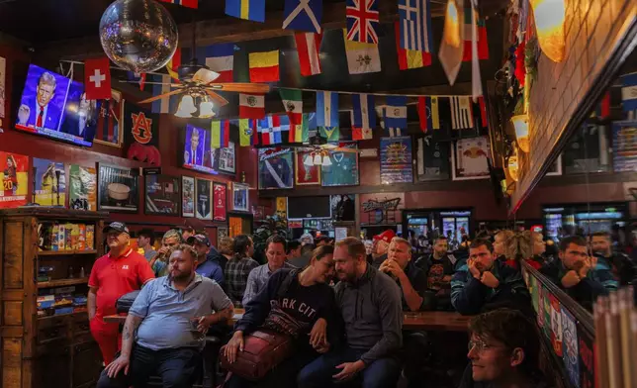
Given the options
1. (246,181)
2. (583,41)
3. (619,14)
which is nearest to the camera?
(619,14)

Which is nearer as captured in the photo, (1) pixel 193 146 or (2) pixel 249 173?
(1) pixel 193 146

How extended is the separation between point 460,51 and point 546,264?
168 cm

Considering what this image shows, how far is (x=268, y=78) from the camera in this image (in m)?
7.41

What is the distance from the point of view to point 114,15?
10.9ft

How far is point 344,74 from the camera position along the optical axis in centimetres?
1032

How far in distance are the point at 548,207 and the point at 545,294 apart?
0.68 meters

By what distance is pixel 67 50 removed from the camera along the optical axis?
26.3 ft

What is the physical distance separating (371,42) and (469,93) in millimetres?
5774

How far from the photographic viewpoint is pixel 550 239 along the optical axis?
3537 mm

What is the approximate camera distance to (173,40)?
356 centimetres

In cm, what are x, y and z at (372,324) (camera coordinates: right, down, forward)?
(40, 97, 382)

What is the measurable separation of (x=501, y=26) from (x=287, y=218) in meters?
9.83

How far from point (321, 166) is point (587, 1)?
44.7 feet

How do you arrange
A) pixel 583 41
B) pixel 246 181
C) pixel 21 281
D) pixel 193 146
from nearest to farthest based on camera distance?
pixel 583 41, pixel 21 281, pixel 193 146, pixel 246 181

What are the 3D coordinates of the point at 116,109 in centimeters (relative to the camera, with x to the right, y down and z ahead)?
(-389, -163, 980)

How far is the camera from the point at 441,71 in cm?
1015

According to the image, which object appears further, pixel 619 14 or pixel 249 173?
pixel 249 173

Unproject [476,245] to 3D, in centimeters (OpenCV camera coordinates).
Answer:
(131, 43, 425)

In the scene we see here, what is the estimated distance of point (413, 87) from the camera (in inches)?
437

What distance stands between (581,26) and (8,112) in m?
7.88

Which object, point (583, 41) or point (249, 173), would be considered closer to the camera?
point (583, 41)

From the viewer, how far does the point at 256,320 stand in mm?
3971
